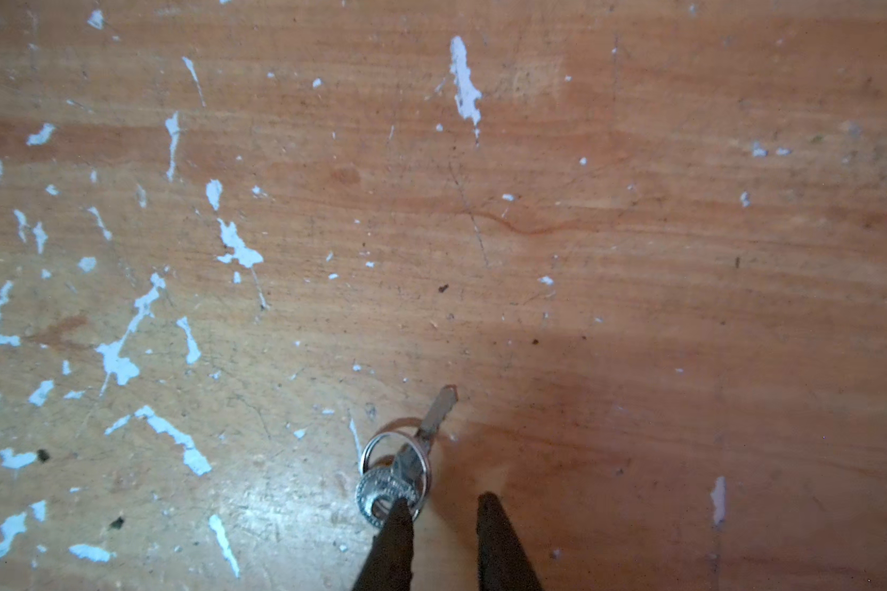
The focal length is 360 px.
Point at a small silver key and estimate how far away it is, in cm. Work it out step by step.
Position in the image: (399, 476)
Edges: (369, 442), (428, 460)
Apparent span = sqrt((428 - 369)**2 + (460 - 442)**2) = 62 px
Real span ~ 1.9 cm
Depth = focal length * real span / apparent span = 360 * 1.9 / 62 = 11.0 cm
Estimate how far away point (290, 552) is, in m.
0.111
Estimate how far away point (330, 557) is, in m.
0.110
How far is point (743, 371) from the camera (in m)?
0.102
